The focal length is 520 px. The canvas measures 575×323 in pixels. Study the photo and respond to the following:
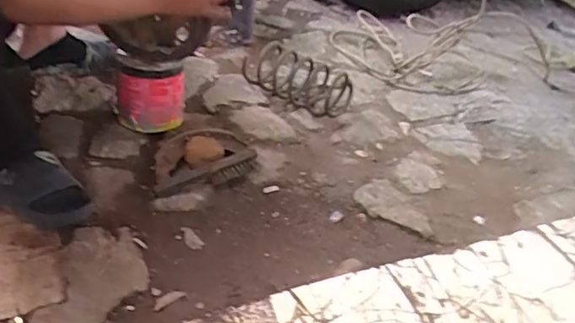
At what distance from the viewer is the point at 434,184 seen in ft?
3.821

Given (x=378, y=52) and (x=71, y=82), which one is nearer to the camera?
(x=71, y=82)

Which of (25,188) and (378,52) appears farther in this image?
(378,52)

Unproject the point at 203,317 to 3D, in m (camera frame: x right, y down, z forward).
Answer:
(-0.138, 0.256, 0.855)

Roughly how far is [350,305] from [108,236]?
1.448 ft

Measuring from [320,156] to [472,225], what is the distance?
1.189 feet

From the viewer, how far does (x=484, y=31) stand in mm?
2012

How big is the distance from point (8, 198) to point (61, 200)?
0.319 feet

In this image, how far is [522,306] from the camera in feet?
3.129

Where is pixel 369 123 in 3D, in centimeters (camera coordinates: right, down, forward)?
(20.9, -9.6, 132.3)

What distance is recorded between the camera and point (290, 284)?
929 mm

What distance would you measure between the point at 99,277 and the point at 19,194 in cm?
22.5

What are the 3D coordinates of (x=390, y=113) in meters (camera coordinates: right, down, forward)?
(0.274, -0.127, 1.381)

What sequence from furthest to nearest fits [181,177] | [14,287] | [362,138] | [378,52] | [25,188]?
[378,52], [362,138], [181,177], [25,188], [14,287]

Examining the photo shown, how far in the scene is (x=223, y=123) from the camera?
1.232 m

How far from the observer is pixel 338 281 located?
3.104 ft

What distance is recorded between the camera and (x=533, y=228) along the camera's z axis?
111.4 centimetres

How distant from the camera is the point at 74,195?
945mm

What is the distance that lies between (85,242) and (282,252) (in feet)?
1.156

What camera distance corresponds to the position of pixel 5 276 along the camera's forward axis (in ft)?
2.677

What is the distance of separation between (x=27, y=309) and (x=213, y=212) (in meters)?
0.369

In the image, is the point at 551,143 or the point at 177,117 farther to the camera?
the point at 551,143

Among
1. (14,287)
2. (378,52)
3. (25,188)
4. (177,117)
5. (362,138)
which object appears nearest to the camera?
(14,287)
